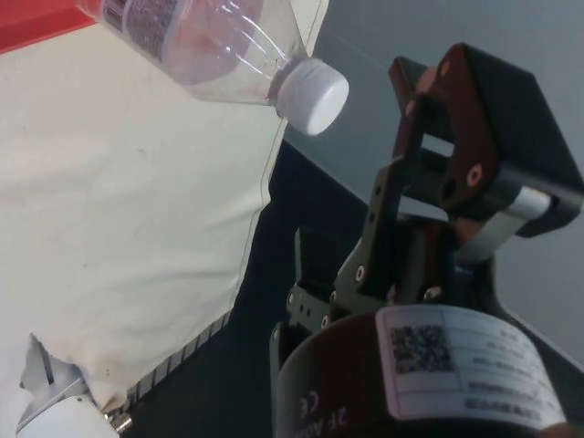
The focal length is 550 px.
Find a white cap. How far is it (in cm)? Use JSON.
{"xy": [313, 95], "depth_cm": 24.4}
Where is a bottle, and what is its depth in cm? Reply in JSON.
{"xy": [232, 50], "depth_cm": 24.9}
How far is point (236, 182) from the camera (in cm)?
81.6
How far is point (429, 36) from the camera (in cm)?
120.2
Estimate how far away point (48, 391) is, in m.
0.77
